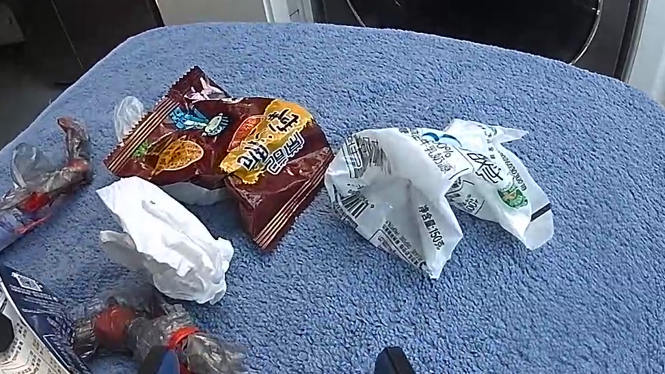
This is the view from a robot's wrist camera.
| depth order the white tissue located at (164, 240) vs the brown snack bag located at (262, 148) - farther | the brown snack bag |
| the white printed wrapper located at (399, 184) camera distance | 0.179m |
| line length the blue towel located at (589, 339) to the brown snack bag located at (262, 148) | 0.183m |
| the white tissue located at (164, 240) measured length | 0.063m |
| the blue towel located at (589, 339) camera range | 0.149m |
